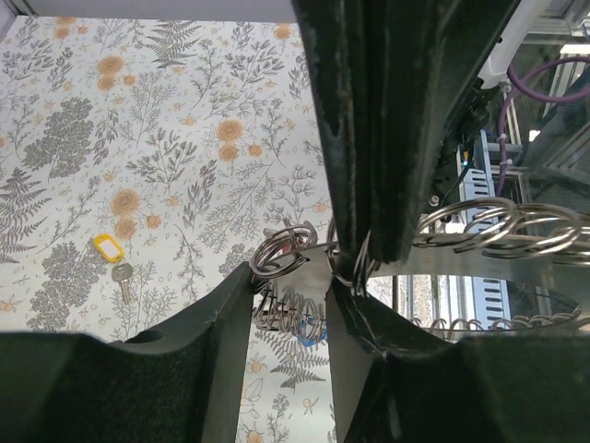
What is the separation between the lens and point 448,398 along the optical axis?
41 millimetres

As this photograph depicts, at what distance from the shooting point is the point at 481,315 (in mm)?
412

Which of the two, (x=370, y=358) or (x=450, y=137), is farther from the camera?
(x=450, y=137)

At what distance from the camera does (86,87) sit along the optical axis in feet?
1.938

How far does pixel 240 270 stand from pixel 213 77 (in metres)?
0.538

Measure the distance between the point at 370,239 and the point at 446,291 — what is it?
0.403 metres

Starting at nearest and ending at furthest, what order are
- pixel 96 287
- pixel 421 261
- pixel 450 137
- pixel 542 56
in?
pixel 421 261
pixel 450 137
pixel 96 287
pixel 542 56

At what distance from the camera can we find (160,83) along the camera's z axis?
0.586 meters

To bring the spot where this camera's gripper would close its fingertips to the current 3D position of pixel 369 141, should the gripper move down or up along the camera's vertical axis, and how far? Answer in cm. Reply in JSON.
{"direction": "up", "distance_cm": 3.2}

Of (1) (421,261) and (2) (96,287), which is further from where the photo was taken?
(2) (96,287)

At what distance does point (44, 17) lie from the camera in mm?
670

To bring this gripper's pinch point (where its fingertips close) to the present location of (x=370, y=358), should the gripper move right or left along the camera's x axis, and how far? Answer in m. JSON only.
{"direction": "right", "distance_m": 0.017}

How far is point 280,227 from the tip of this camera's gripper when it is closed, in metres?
0.321

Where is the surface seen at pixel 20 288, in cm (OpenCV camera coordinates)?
(-35.1, 7.9, 45.0)

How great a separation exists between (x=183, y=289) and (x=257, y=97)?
31.6 cm

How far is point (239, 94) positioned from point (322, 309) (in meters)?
0.501

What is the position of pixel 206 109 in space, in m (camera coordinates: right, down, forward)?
(-0.141, -0.183, 0.558)

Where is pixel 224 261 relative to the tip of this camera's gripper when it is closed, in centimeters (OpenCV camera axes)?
(-8.8, 2.6, 30.4)

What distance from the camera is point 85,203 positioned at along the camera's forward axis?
0.497 meters

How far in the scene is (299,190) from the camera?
49.2 cm

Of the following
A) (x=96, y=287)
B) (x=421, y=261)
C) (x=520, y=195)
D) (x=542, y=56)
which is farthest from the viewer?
(x=520, y=195)

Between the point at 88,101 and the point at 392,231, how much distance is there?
658mm

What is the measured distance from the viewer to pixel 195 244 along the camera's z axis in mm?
465

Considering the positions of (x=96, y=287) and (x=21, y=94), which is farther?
(x=21, y=94)

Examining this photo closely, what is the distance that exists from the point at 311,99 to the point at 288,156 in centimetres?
11.2

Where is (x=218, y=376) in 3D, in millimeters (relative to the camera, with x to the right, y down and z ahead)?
(-18, 35, 83)

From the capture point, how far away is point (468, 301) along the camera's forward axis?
420 mm
